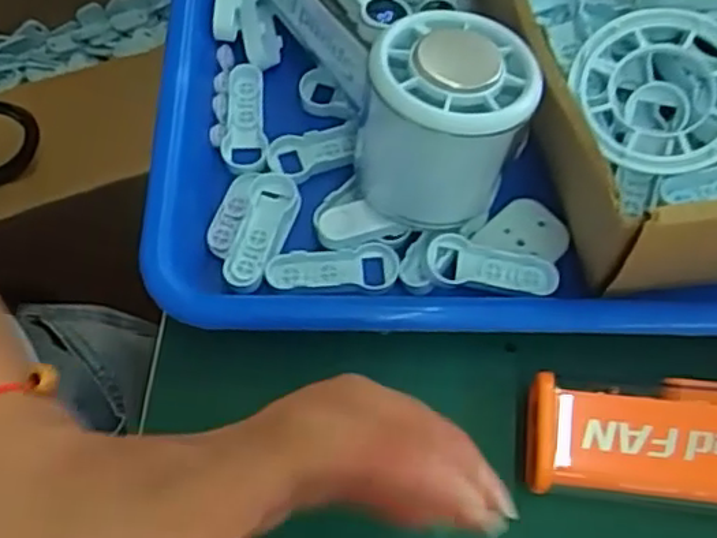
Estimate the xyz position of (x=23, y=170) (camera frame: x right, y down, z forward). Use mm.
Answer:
(-232, -69, 517)

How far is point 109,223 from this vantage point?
510mm

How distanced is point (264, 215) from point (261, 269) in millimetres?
28

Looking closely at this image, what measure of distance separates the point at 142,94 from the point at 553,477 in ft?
1.612

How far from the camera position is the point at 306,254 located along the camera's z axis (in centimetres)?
29.5

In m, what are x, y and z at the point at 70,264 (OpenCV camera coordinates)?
(-0.195, -0.003, 0.506)

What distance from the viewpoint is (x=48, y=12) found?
78.4cm

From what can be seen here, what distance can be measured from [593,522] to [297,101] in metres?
0.198

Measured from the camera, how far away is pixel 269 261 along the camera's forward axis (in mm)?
290

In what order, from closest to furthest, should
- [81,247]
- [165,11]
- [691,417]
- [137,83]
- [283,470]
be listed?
[283,470]
[691,417]
[81,247]
[137,83]
[165,11]

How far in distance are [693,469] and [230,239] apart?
181 mm

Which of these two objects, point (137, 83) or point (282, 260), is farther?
point (137, 83)

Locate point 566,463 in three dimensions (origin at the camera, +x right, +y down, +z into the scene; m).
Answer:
(0.068, 0.064, 0.252)

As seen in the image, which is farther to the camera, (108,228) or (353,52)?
(108,228)

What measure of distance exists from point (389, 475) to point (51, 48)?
78.3 cm

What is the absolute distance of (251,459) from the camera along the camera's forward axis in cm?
17.3

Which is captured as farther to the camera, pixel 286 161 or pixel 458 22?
pixel 286 161

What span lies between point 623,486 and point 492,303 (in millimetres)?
72

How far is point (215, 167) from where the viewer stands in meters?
0.314

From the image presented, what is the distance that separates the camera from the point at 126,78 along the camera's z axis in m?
0.625

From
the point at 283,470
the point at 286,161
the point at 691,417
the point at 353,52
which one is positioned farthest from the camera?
the point at 286,161

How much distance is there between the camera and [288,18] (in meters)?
0.317

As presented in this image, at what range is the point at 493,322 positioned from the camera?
0.265 meters
